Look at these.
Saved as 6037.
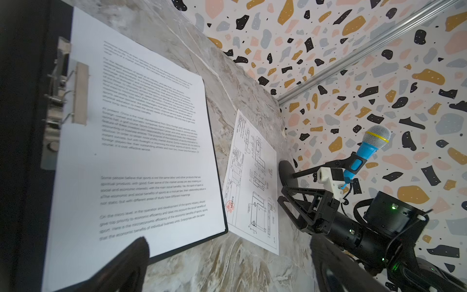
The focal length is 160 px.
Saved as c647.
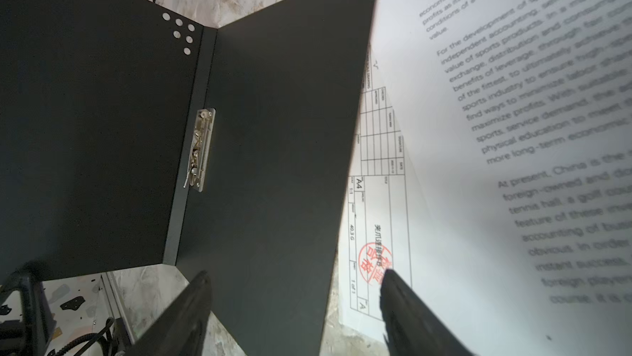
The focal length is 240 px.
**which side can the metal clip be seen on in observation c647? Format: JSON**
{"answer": "left"}

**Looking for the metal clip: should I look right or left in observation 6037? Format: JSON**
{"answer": "left"}

